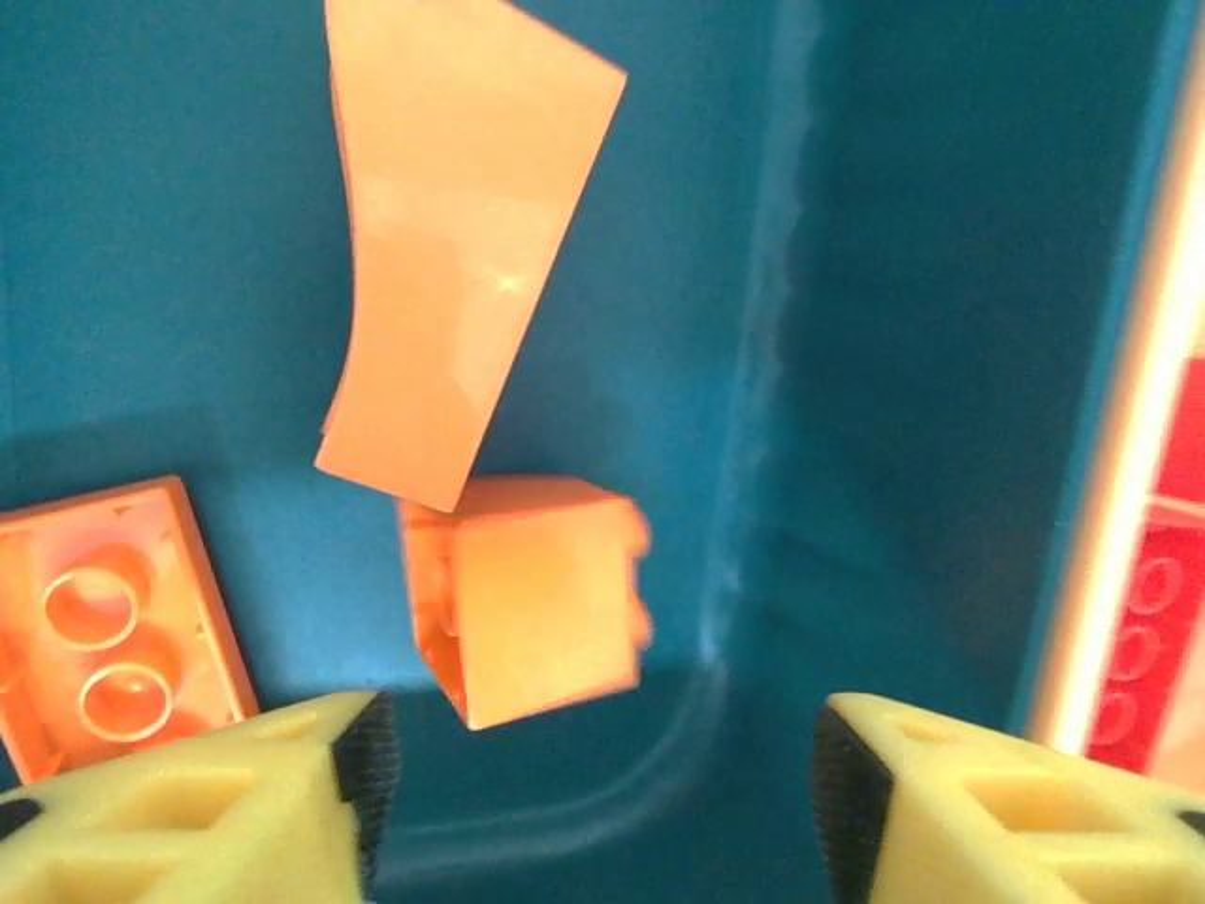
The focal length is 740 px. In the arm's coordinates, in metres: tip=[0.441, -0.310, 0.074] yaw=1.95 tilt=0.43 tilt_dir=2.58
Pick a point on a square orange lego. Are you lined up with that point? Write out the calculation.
Square orange lego: at (537, 603)
Going straight down, the gripper lands at: (554, 652)
Gap right in the picture ≈ -0.002 m
Gap up in the picture ≈ 0.008 m
Picture right, in the arm's axes = (cos(yaw), sin(yaw)) = (cos(1.95), sin(1.95)) = (-0.370, 0.929)
Picture up, in the arm's axes = (-sin(yaw), cos(yaw)) = (-0.929, -0.370)
Move = gap right × picture right + gap up × picture up = -0.002 × (-0.370, 0.929) + 0.008 × (-0.929, -0.370) = (-0.007, -0.005) m
Target = tip + move = (0.441, -0.310) + (-0.007, -0.005) = (0.434, -0.315) m
Distance to move = √((-0.007)² + (-0.005)²) = 0.009 m
Lined up (within 0.02 m)? 0.009 < 0.02, so yes
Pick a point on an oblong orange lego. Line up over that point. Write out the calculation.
Oblong orange lego: at (113, 631)
Going straight down, the gripper lands at: (554, 652)
Gap right in the picture ≈ -0.063 m
Gap up in the picture ≈ 0.006 m
Picture right, in the arm's axes = (cos(yaw), sin(yaw)) = (cos(1.95), sin(1.95)) = (-0.370, 0.929)
Picture up, in the arm's axes = (-sin(yaw), cos(yaw)) = (-0.929, -0.370)
Move = gap right × picture right + gap up × picture up = -0.063 × (-0.370, 0.929) + 0.006 × (-0.929, -0.370) = (0.018, -0.061) m
Target = tip + move = (0.441, -0.310) + (0.018, -0.061) = (0.459, -0.371) m
Distance to move = √(0.018² + (-0.061)²) = 0.064 m
Lined up to begin with (within 0.02 m)? 0.064 ≥ 0.02, so no
